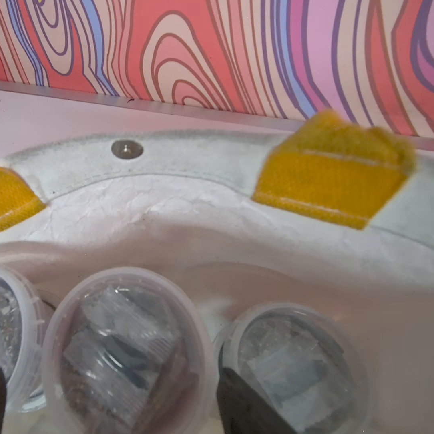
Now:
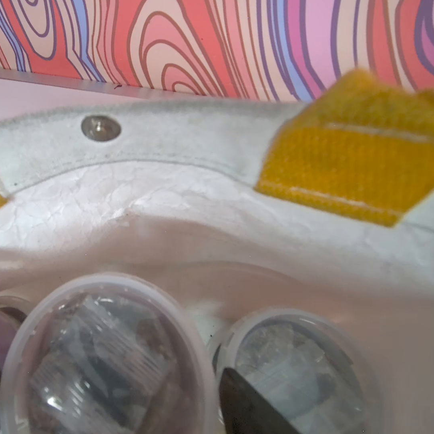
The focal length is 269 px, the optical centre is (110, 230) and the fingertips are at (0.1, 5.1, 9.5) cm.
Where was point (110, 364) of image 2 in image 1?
[128, 339]
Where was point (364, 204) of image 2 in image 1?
[338, 211]
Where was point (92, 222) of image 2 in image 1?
[113, 224]
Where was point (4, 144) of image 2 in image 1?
[48, 160]
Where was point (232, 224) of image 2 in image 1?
[235, 228]
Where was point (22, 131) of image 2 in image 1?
[64, 150]
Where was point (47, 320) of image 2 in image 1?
[76, 306]
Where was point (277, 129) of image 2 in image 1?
[267, 153]
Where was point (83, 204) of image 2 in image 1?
[107, 209]
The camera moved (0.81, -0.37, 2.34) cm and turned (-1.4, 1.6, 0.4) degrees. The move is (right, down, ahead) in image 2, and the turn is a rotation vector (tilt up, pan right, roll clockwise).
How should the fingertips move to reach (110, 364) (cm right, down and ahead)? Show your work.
In image 1: (128, 339)
Lens distortion: small
Without the rotation = (128, 339) rotated by (1.4, -1.6, -0.4) degrees = (121, 331)
Shift in y = 331 - 364 = -33 px
Pixels from centre = 331 - 230 = 101 px
Depth = (focal length * move down - pixels from centre * move ahead) / shift = (269 * (-0.37) - 101 * 2.34) / (-33) = (-99.53 - 236.34) / (-33) = -335.87 / (-33) = 10.2 cm
Right of the camera ~ 0.0 cm
Down from the camera ~ 4.7 cm
From the fingertips = (right, down, depth) - fingertips = (0.0, 4.7, 10.2) - (0.1, 5.1, 9.5) = (-0.1, -0.4, 0.7) cm
Between the fingers? maybe
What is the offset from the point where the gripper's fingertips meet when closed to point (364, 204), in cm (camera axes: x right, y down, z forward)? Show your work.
In image 1: (338, 211)
Lens distortion: small
Without the rotation = (338, 211) rotated by (1.4, -1.6, -0.4) degrees = (326, 203)
Shift in x = 326 - 364 = -38 px
Pixels from centre = 326 - 110 = 216 px
Depth = (focal length * move right - pixels from centre * move ahead) / shift = (269 * 0.81 - 216 * 2.34) / (-38) = (217.89 - 505.44) / (-38) = -287.55 / (-38) = 7.6 cm
Right of the camera = (x - centre x) * depth / focal length = (364 - 110) * 7.6 / 269 = 7.2 cm
Down from the camera = (y - centre y) * depth / focal length = (204 - 230) * 7.6 / 269 = -0.7 cm
From the fingertips = (right, down, depth) - fingertips = (7.2, -0.7, 7.6) - (0.1, 5.1, 9.5) = (7.1, -5.8, -1.9) cm
Between the fingers? no
